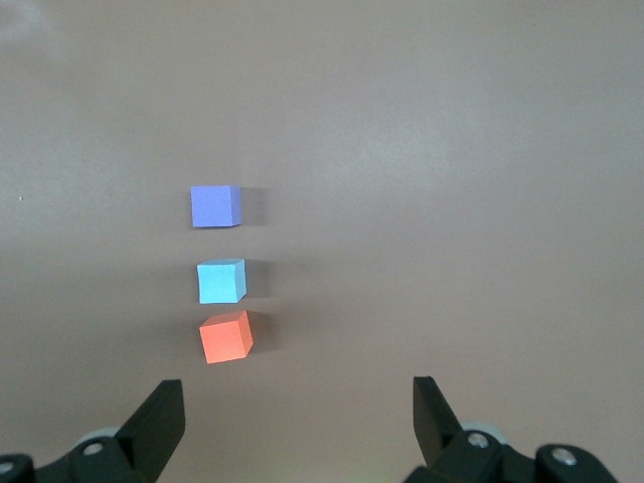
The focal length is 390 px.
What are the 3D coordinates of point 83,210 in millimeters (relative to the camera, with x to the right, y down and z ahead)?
(-403, -54, 644)

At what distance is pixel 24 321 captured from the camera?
66.9 cm

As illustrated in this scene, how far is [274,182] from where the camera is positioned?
633 mm

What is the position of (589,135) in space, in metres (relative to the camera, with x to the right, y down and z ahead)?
(0.422, -0.172, 0.615)

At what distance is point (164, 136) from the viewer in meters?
0.63

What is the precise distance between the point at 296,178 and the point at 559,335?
518mm

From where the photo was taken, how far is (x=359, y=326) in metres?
0.66

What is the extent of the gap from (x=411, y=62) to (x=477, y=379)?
0.54m

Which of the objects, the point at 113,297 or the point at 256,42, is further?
the point at 113,297

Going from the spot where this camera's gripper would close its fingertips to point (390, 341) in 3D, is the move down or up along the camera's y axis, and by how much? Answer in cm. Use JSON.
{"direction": "down", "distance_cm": 10.8}

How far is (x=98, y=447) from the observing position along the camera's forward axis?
0.344ft

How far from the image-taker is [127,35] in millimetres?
607

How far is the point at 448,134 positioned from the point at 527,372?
429mm

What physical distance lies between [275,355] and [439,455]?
58.0 centimetres

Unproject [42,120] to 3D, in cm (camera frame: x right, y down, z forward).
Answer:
(-45.7, -19.9, 62.5)

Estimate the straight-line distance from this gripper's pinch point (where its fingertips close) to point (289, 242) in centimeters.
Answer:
48.8

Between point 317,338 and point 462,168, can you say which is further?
point 317,338

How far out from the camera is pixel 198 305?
2.173 ft

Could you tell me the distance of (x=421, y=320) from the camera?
25.92 inches

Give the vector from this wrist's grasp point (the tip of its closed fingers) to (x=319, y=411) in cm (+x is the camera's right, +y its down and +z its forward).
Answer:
(0.2, 23.6, 51.9)

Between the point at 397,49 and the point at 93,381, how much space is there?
0.76 metres

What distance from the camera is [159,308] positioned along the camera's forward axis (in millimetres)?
664

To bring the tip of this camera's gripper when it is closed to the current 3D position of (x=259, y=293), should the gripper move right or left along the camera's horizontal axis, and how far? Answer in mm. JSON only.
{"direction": "left", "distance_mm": 100}

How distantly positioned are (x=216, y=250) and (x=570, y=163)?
592 millimetres
